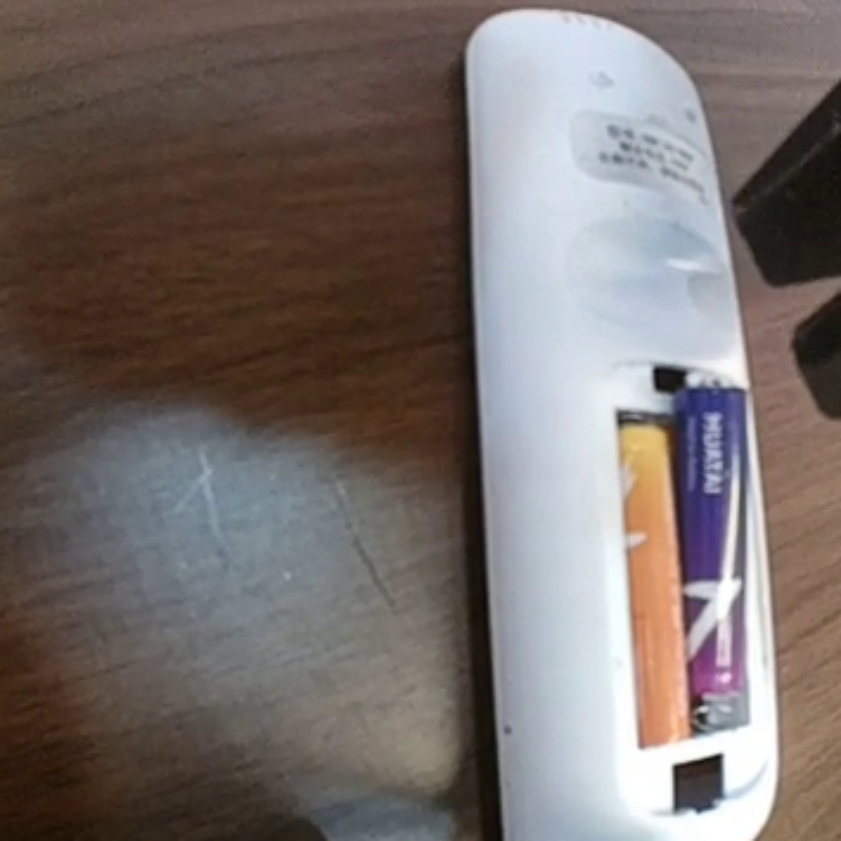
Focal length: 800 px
Hit the purple battery near (711, 413) from its right side, as seen in the image: would it move toward the picture's middle? Answer: yes
Viewing this photo on a small screen that starts at the top and scrolls down, which of the orange-red battery near (652, 546) or the purple battery near (711, 413) comes into view first? Answer: the purple battery
Turned upside down by a half turn, would the image show the purple battery near (711, 413) in its right half? Answer: no
Compared with the right side of the image, does the left side show more or less of the orange-red battery near (652, 546)? Answer: less
